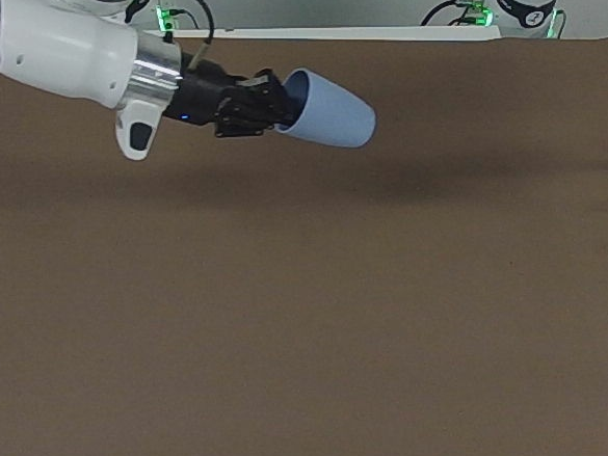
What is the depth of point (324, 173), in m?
1.061
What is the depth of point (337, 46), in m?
1.238
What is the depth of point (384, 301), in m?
0.932
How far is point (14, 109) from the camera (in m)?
1.128
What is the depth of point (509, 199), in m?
1.038
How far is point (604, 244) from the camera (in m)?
0.986
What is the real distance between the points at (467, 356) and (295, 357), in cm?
23.7
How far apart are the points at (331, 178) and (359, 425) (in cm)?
38.8
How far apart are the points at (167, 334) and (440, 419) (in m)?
0.387
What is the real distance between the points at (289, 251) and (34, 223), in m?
0.399
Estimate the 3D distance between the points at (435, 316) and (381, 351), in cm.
9.7
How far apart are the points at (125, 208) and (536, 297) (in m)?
0.645
